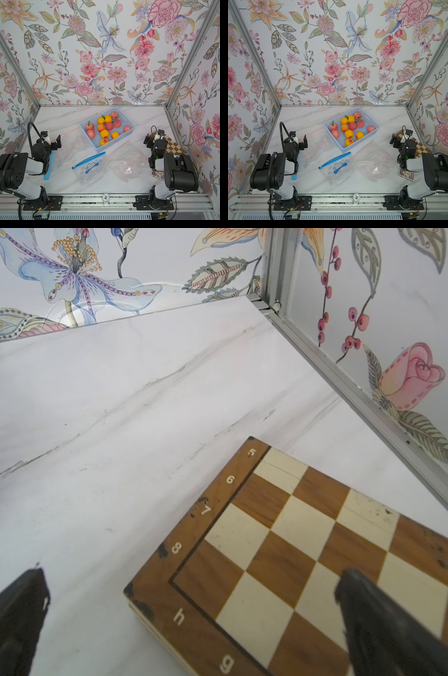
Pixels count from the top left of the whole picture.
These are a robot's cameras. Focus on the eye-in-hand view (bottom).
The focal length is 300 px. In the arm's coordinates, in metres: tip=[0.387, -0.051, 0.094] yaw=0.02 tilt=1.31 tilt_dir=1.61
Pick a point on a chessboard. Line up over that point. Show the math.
Chessboard: at (303, 532)
Spot straight below the gripper: (197, 639)
Error right in the picture ≈ 0.057 m
Error up in the picture ≈ 0.045 m
Picture right, in the arm's axes = (cos(yaw), sin(yaw)) = (cos(0.02), sin(0.02)) = (1.000, 0.020)
Picture up, in the arm's axes = (-sin(yaw), cos(yaw)) = (-0.020, 1.000)
Move = error right × picture right + error up × picture up = 0.057 × (1.000, 0.020) + 0.045 × (-0.020, 1.000) = (0.056, 0.046) m
Goal = tip + move = (0.387, -0.051) + (0.056, 0.046) = (0.443, -0.005) m
Distance to move = √(0.056² + 0.046²) = 0.072 m
Lined up to begin with (within 0.02 m)? 0.072 ≥ 0.02, so no
